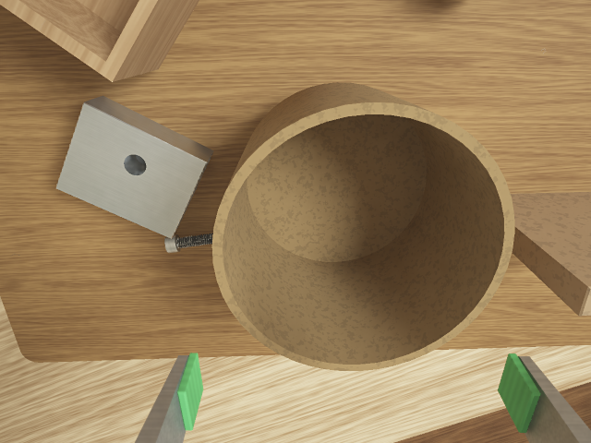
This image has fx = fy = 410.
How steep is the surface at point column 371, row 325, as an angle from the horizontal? 88°.
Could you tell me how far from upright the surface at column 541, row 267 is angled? 0°.
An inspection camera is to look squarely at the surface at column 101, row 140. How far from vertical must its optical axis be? 0°.
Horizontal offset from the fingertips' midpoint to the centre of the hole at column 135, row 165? 4 inches.
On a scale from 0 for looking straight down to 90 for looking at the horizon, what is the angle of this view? 24°.
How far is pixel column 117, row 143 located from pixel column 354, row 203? 6 inches.
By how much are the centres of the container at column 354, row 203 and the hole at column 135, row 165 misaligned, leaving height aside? 5 inches.
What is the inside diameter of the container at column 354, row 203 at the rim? 5 inches.
